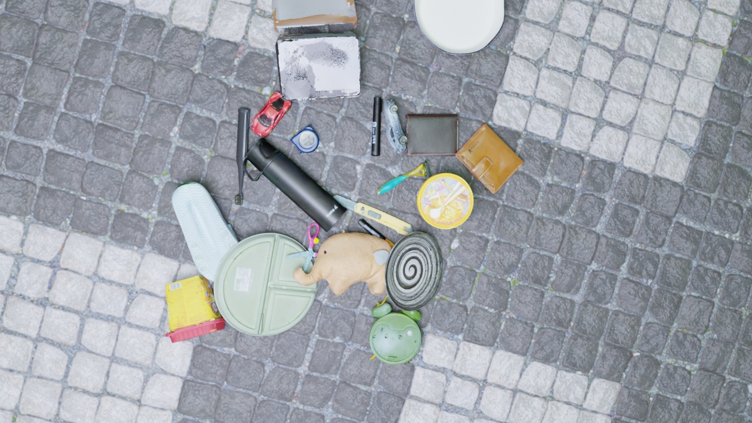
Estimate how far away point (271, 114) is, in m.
1.173
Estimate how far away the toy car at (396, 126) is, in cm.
120.0
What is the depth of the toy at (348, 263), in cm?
118.4
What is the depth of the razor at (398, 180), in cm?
122.1
